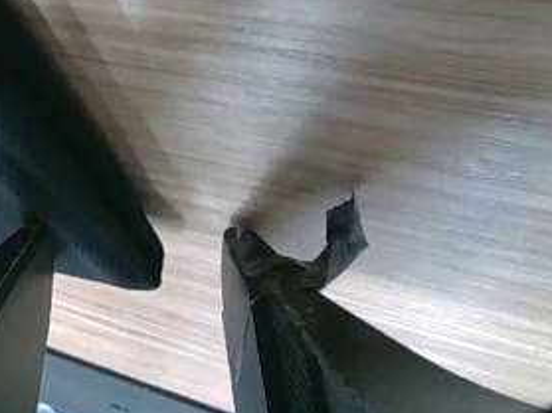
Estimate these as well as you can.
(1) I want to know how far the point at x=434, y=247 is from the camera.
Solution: The estimated depth of the point at x=434, y=247 from the camera is 133 mm.
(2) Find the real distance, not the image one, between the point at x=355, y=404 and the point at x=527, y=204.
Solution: Going straight from the point at x=355, y=404 to the point at x=527, y=204 covers 56 mm.
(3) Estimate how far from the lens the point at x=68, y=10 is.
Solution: The depth of the point at x=68, y=10 is 108 mm.
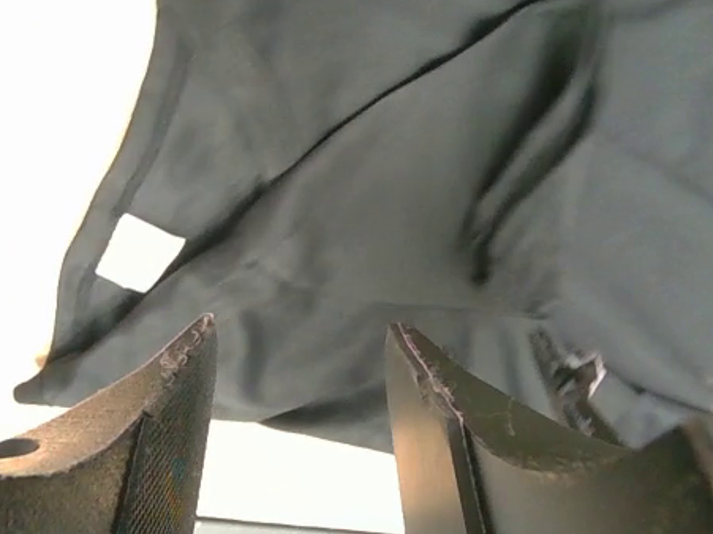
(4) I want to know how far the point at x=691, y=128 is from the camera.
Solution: The estimated depth of the point at x=691, y=128 from the camera is 270 mm.
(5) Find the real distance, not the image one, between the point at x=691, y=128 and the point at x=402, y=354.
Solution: Going straight from the point at x=691, y=128 to the point at x=402, y=354 covers 211 mm.
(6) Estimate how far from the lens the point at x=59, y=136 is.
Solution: The depth of the point at x=59, y=136 is 205 mm.
